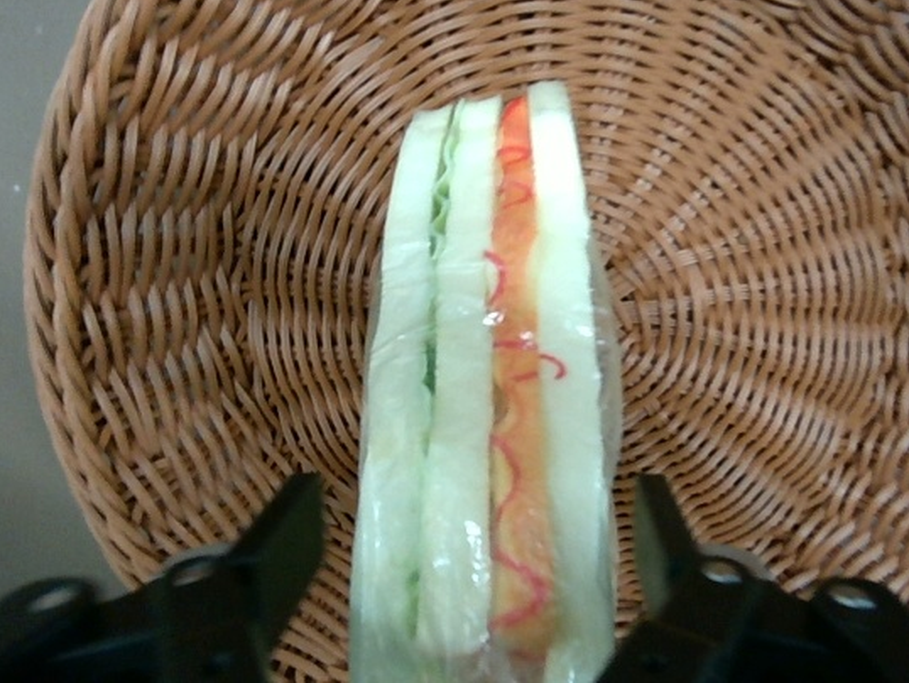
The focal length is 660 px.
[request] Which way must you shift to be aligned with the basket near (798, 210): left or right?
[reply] Right!
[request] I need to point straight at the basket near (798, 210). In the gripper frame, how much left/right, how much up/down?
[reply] Right by 96 millimeters and up by 68 millimeters.
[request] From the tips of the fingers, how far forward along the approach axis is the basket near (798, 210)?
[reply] About 53 millimeters.
